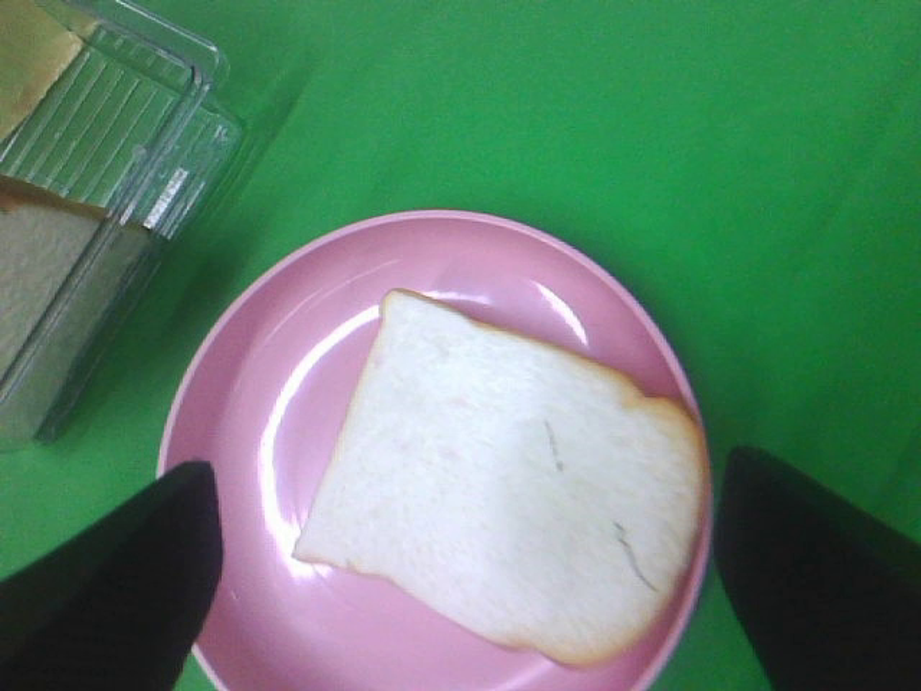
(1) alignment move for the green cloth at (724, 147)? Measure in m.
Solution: 0.111 metres right and 0.033 metres up
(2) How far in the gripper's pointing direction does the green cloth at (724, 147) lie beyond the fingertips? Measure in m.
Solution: 0.196 metres
